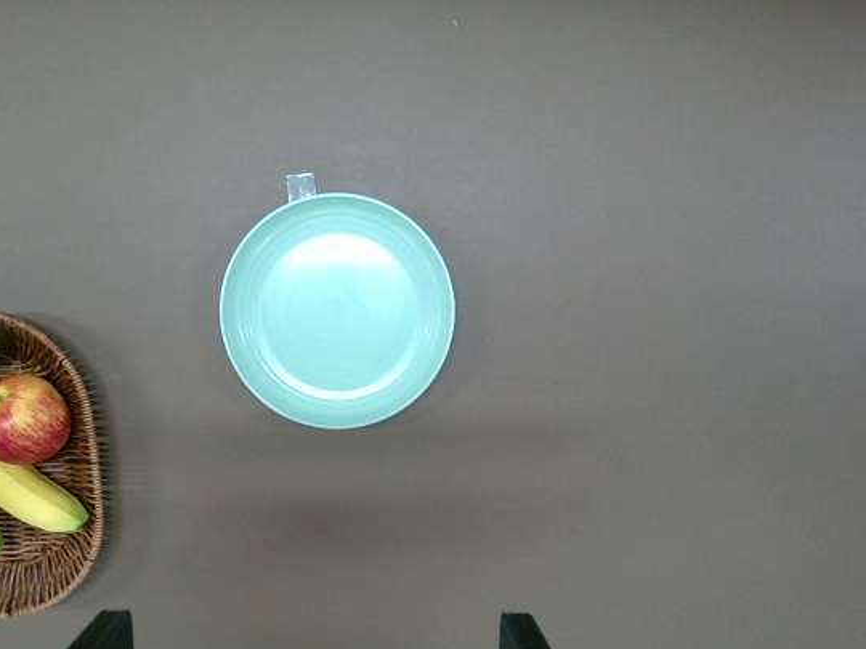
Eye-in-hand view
**Question:** If one sentence says the red apple is not left of centre and another says the red apple is not right of centre, which sentence is correct, the first or the second?
Options: the second | the first
**Answer:** the second

**Question:** Along a one-metre shelf, which could you line up more of, end to end: the plate at pixel (x=337, y=289) or the red apple?
Options: the red apple | the plate
**Answer:** the red apple

**Question:** Which would more easily pass through a narrow gap, the red apple or the plate at pixel (x=337, y=289)?
Options: the plate | the red apple
**Answer:** the red apple

**Question:** Which way should the camera turn, right or left, for the red apple to still be visible after whatever is at the centre of the current view has left the frame?
Options: right | left
**Answer:** left

